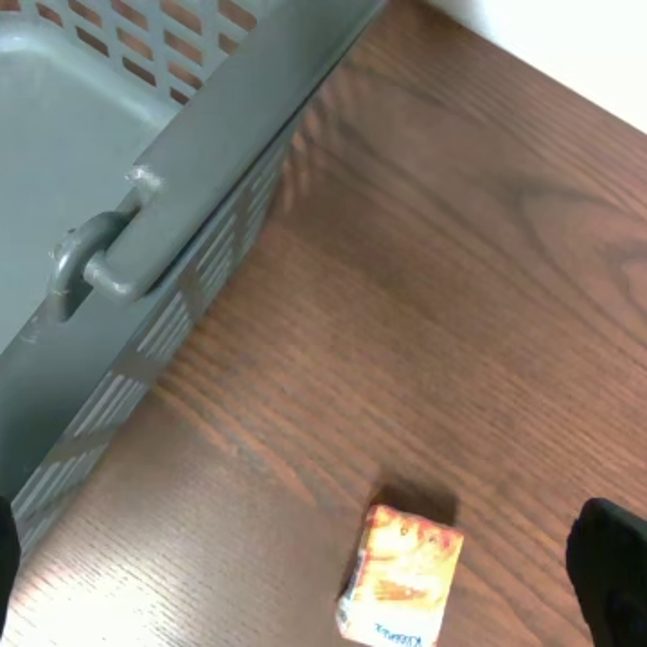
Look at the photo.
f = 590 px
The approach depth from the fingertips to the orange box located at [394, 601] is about 151mm.
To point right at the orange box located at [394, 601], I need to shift 58mm right and 207mm down.
